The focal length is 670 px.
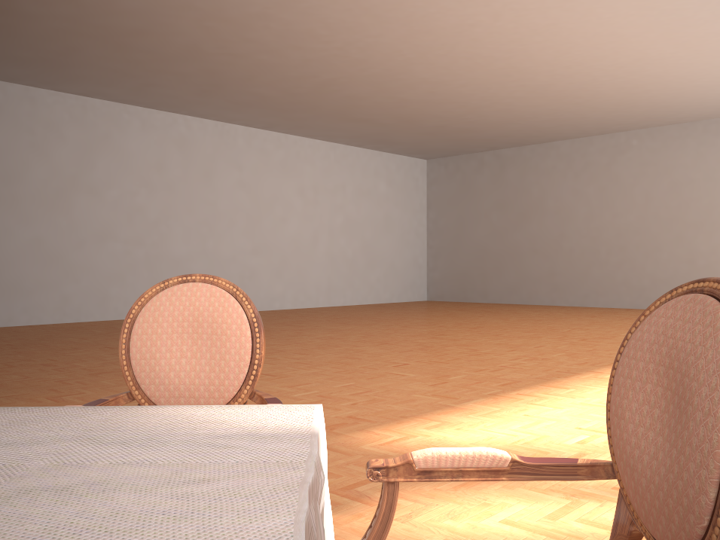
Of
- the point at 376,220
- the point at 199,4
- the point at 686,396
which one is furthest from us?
the point at 376,220

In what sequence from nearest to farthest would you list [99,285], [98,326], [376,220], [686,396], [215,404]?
[686,396] → [215,404] → [98,326] → [99,285] → [376,220]

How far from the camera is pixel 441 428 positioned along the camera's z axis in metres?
3.92

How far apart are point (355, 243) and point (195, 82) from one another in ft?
22.5

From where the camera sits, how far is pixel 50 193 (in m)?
11.4

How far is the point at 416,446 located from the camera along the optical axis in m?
3.51

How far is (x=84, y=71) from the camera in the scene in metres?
10.4

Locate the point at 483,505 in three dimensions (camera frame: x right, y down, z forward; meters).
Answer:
(0.49, 0.94, 2.64)

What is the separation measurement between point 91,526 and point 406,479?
600 millimetres

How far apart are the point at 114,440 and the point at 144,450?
9 centimetres

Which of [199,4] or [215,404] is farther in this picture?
[199,4]

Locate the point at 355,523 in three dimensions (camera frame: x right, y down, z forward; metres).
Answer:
(-0.02, 0.94, 2.46)

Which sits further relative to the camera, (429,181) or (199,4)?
(429,181)

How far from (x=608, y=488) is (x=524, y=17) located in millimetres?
6803

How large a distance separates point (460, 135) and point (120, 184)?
7.66 meters

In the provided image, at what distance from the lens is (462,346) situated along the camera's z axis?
316 inches

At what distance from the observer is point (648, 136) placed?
48.6 ft

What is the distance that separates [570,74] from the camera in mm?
10700

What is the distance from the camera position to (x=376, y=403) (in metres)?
4.64

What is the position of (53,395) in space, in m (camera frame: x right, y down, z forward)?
(-2.28, 0.94, 4.95)

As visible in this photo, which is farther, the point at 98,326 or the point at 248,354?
the point at 98,326

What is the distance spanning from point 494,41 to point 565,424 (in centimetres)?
650

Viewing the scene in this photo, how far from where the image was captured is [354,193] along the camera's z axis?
16891mm
